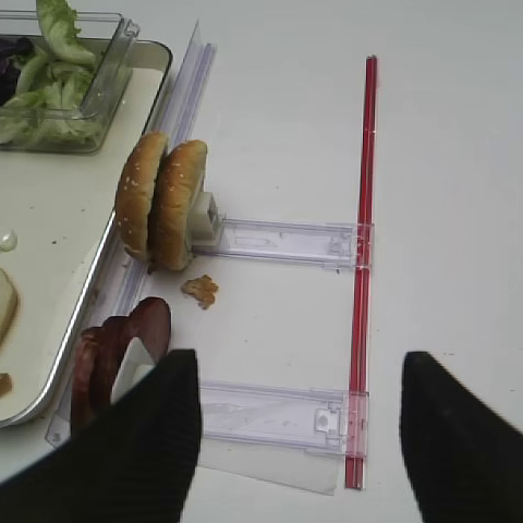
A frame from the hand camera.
the crumb grip opening:
0.9 inches
camera depth of the crumb:
14.5 inches
